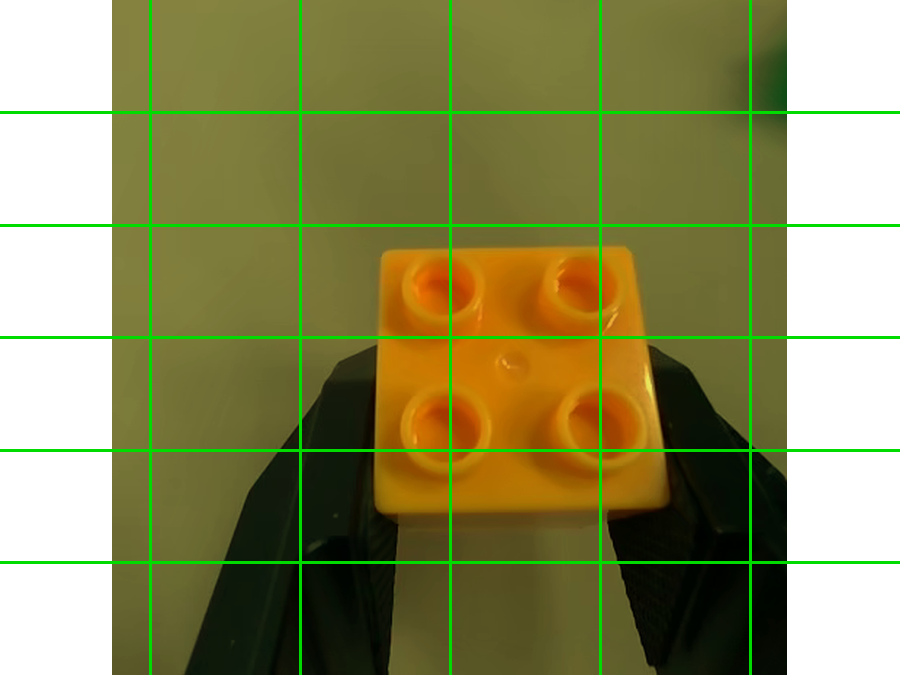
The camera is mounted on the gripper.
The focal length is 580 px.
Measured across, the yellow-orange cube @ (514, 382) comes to 34 millimetres.
